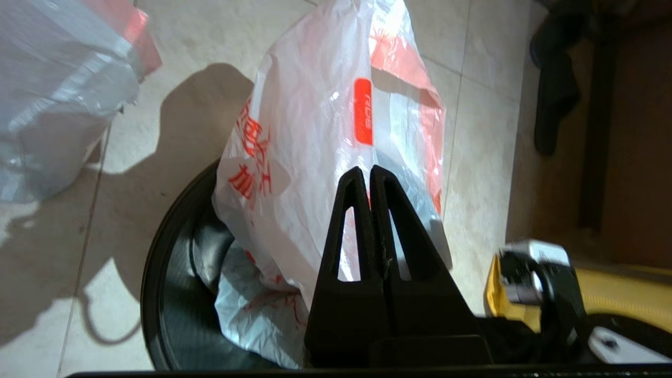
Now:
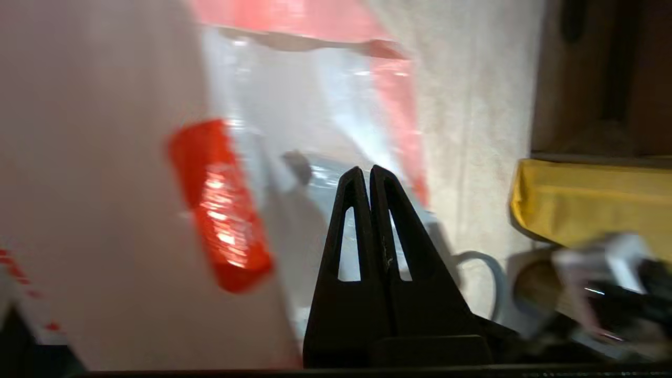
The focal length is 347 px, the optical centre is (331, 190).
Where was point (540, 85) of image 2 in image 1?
[516, 188]
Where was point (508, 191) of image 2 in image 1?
[484, 281]
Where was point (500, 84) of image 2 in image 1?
[477, 183]
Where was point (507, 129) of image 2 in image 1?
[484, 223]
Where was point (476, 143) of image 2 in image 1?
[453, 232]
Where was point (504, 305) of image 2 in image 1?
out of view
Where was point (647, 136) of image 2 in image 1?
[617, 247]
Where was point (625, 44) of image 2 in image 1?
[594, 163]
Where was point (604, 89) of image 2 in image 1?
[578, 199]
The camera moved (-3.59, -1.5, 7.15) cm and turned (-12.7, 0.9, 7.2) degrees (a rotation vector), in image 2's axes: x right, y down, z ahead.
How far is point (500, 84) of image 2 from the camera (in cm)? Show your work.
In image 1: (477, 183)
Lens distortion: small
Without the rotation = (477, 183) rotated by (12.7, -0.9, -7.2) degrees = (469, 86)
Shift in x = 469 - 500 = -31 px
Pixels from centre = 469 - 331 = 138 px
Depth = (focal length × move right - pixels from centre × move ahead) / shift = (347 × (-3.59) - 138 × 7.15) / (-31) = (-1245.73 - 986.7) / (-31) = -2232.43 / (-31) = 72.0 cm
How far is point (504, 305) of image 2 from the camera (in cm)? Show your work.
In image 1: out of view, so can't triangulate
Depth by eye ≈ 82.3 cm
